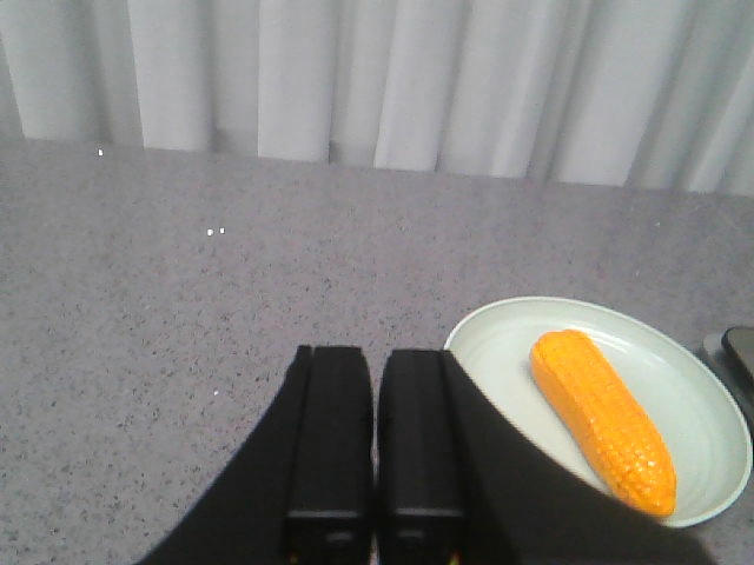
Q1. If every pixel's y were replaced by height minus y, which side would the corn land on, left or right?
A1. Right

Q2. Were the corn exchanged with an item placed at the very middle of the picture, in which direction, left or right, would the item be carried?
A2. Right

